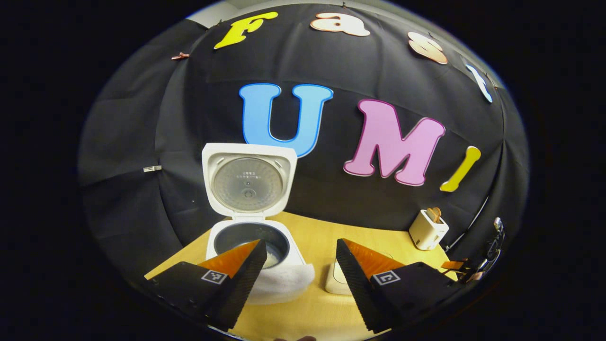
Distance (the white rice cooker located at (251, 237), the spot at pixel (409, 187)) (inches):
24.9
true distance the spot at pixel (268, 276) to the white cloth located at (283, 284) (inches):
1.4
which farther the white cloth located at (283, 284) vs the white rice cooker located at (251, 237):
white rice cooker
camera range to the spot at pixel (282, 219) (inches):
27.5
the spot at pixel (409, 187) depth value (inches):
20.2
extra depth of the spot at pixel (392, 234) over the spot at pixel (279, 140) (inches):
4.9
